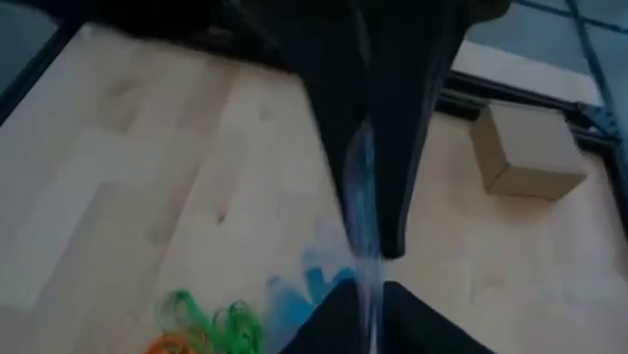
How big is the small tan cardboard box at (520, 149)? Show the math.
Actual size ≈ 12.4 cm
Opposite edges: (474, 145), (580, 155)
Size in pixels = √((580 − 474)² + (155 − 145)²) = 106 px
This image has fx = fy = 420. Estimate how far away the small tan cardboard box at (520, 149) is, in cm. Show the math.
Depth = focal length × actual size / size in pixels = 420 × 12.4 / 106 = 49.1 cm
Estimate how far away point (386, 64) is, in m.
0.096
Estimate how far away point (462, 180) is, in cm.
51.2
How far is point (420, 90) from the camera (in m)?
0.096
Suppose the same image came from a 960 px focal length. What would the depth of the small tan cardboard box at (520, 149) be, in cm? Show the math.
Depth = focal length × actual size / size in pixels = 960 × 12.4 / 106 = 112.3 cm
